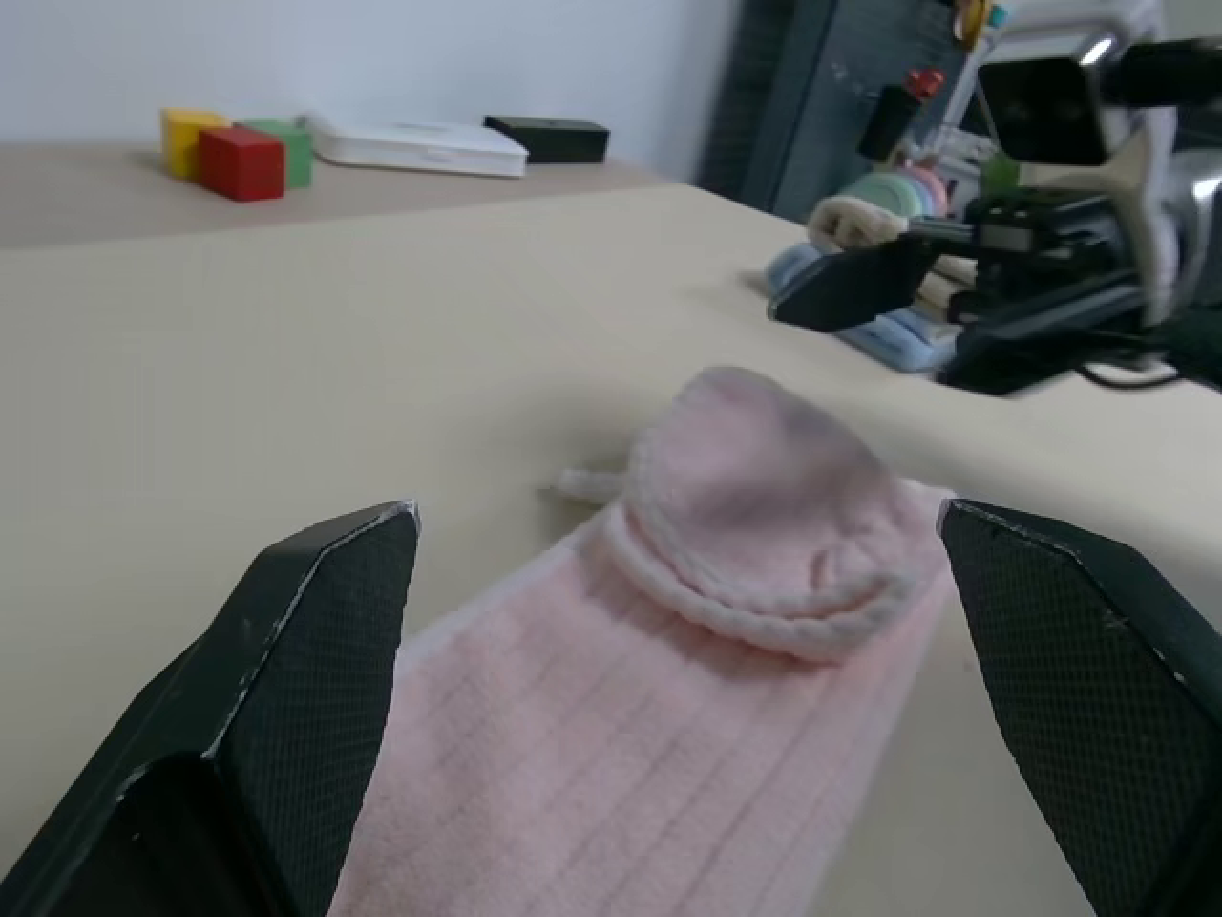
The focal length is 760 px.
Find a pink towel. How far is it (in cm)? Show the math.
Location: (642, 734)
Endpoints: (463, 610), (868, 784)
Span in the image = sqrt((868 - 463)**2 + (784 - 610)**2) = 441 px
Actual span ~ 12.1 cm
Depth = focal length * actual span / span in the image = 760 * 12.1 / 441 = 20.9 cm
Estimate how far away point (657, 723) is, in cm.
20.0
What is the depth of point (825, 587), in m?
0.252
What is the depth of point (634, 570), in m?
0.238
